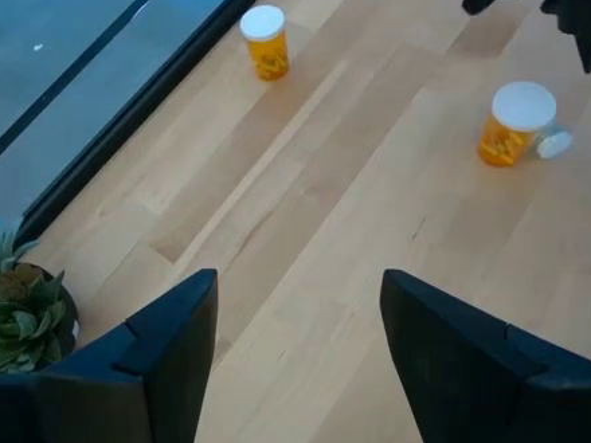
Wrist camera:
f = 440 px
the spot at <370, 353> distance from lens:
358mm
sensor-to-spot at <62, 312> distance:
330mm
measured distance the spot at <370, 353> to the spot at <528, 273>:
146mm
